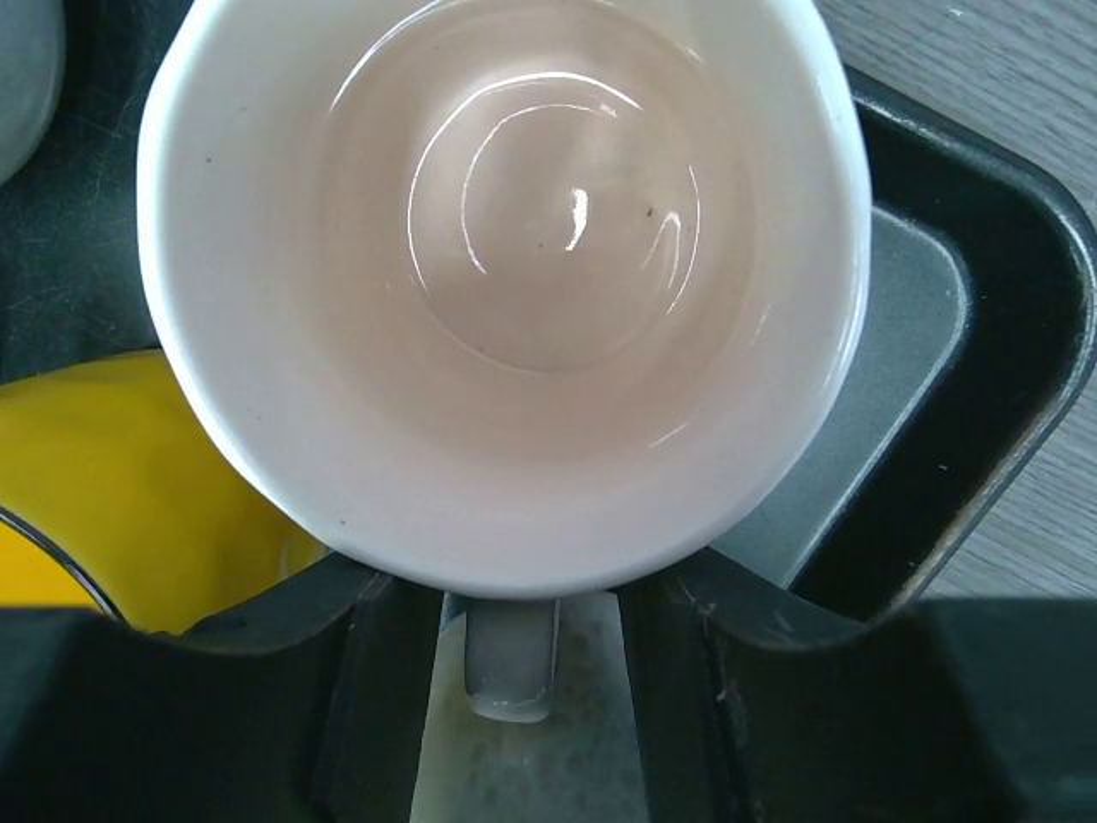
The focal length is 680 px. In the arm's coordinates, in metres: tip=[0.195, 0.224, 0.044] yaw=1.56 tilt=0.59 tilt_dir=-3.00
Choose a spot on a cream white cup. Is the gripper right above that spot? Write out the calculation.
Cream white cup: at (489, 513)
Going straight down, the gripper lands at: (529, 499)
Gap right in the picture ≈ 0.000 m
Gap up in the picture ≈ 0.017 m (as if seen from straight overhead; perspective puts the point's pixel below the landing spot)
Picture right, in the arm's axes = (cos(yaw), sin(yaw)) = (cos(1.56), sin(1.56)) = (0.011, 1.000)
Picture up, in the arm's axes = (-sin(yaw), cos(yaw)) = (-1.000, 0.011)
Move = gap right × picture right + gap up × picture up = 0.000 × (0.011, 1.000) + 0.017 × (-1.000, 0.011) = (-0.017, 0.000) m
Target = tip + move = (0.195, 0.224) + (-0.017, 0.000) = (0.178, 0.224) m
Distance to move = √((-0.017)² + 0.000²) = 0.017 m
Lined up (within 0.02 m)? 0.017 < 0.02, so yes
